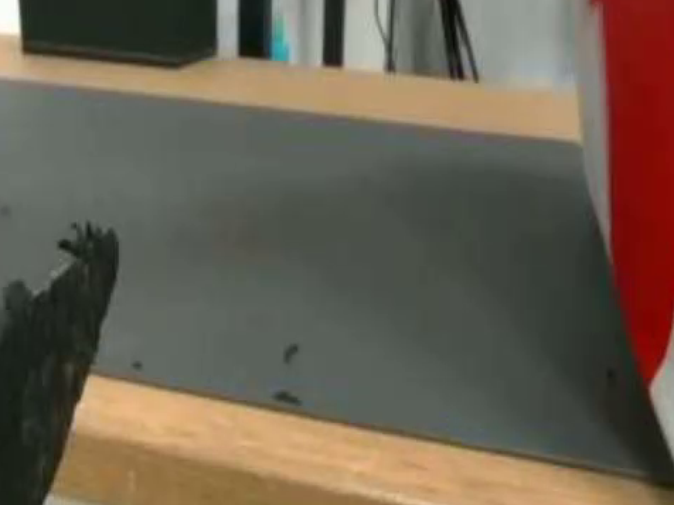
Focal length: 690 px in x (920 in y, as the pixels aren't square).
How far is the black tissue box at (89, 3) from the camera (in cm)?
79.2
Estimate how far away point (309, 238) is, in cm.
39.0
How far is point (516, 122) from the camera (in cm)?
65.1
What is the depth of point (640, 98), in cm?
22.7
